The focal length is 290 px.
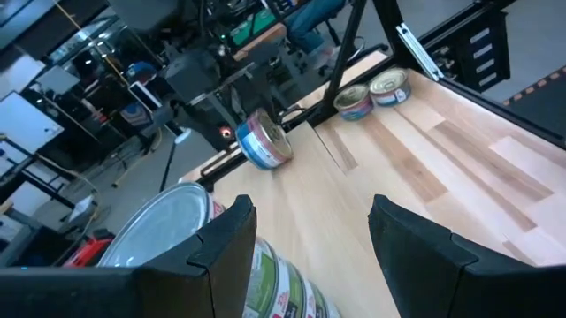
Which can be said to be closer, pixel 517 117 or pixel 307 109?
pixel 517 117

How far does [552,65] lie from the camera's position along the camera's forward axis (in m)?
1.573

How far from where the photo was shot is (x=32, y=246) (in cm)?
267.6

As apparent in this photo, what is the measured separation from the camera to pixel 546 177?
35.7 cm

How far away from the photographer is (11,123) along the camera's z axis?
3532 mm

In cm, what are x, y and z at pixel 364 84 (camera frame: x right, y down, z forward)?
(18.8, -18.5, 68.1)

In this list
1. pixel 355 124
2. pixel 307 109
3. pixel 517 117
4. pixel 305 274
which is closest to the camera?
pixel 305 274

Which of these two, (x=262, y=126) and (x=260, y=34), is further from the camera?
(x=260, y=34)

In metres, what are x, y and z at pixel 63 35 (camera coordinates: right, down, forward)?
(-2.862, -1.623, 3.635)

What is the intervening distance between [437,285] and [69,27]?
15.911 ft

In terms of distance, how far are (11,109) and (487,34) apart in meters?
4.833

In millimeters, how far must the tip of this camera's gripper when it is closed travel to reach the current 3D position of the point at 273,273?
77

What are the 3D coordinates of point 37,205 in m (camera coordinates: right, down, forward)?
(-3.207, 0.562, 3.652)

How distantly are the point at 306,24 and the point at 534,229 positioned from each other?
2.220 meters

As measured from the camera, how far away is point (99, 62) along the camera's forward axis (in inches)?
147.84

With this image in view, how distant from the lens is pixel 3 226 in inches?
109.73

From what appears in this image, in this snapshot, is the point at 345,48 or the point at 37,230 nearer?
the point at 345,48

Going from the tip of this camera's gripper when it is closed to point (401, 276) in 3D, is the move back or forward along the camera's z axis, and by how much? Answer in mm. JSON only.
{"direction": "back", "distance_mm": 28}

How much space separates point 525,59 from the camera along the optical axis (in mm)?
1707

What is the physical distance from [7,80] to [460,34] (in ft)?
16.184

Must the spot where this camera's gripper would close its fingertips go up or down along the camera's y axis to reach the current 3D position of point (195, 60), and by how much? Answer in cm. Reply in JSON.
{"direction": "up", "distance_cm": 12.7}

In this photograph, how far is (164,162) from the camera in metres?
3.611

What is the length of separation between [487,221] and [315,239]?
0.232 meters

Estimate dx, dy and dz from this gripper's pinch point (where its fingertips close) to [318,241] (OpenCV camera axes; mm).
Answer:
(24, 64, 190)

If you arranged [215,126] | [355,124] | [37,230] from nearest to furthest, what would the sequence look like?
[215,126] → [355,124] → [37,230]

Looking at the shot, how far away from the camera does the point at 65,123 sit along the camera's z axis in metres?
3.895

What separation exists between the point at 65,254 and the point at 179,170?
1265 millimetres
